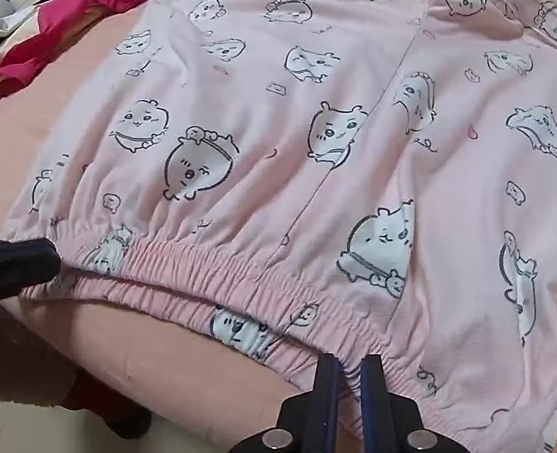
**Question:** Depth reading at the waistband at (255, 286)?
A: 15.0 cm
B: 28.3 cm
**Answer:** A: 15.0 cm

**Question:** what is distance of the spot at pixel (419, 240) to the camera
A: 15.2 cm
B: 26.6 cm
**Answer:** A: 15.2 cm

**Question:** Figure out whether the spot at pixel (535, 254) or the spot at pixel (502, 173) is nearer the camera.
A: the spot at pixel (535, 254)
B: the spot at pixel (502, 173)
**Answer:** A: the spot at pixel (535, 254)

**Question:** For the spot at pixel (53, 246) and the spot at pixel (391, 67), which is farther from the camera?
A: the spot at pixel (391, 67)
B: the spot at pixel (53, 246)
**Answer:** A: the spot at pixel (391, 67)

